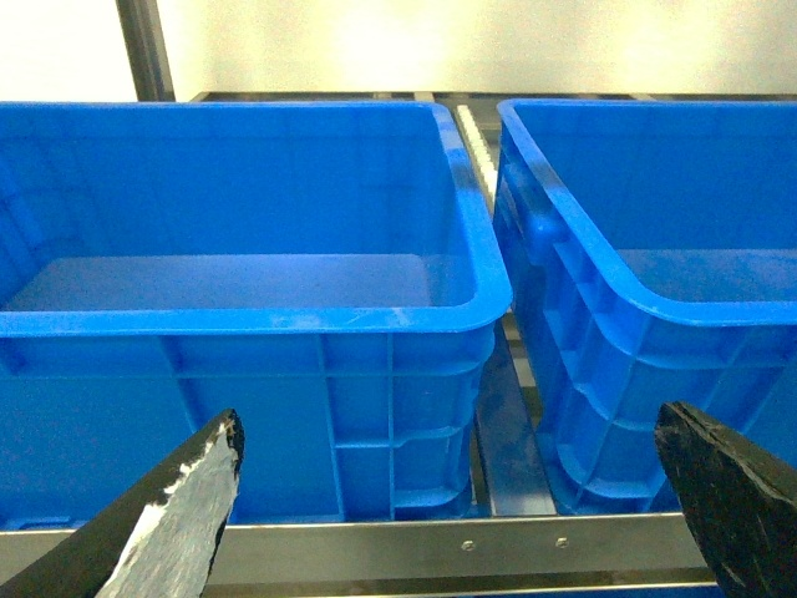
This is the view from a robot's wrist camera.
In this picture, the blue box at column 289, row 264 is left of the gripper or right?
Left, judging by the image.
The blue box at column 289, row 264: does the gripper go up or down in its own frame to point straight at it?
The gripper should go down.
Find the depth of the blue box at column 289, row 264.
About 516 millimetres.
